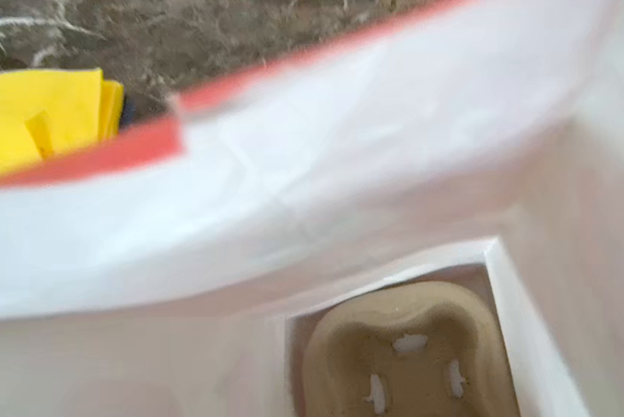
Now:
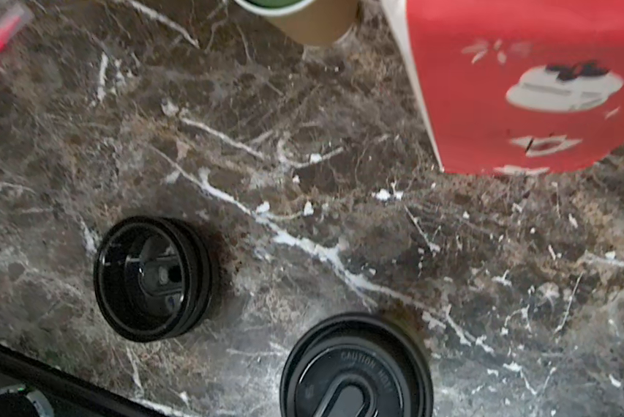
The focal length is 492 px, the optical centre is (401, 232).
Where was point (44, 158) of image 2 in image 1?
out of view
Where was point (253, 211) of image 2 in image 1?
out of view
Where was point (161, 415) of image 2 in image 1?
out of view
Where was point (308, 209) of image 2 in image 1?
out of view
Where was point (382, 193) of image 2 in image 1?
out of view
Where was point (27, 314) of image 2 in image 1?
out of view
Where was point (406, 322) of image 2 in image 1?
out of view
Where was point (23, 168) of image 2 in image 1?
out of view
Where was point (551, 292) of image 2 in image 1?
out of view
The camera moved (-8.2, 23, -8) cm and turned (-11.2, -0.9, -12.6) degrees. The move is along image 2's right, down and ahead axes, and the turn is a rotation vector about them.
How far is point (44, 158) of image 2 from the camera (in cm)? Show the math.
Match in image 1: out of view, so can't triangulate
Depth ≈ 44.2 cm
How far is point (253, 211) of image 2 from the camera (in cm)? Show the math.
Match in image 1: out of view, so can't triangulate
Depth ≈ 41.0 cm
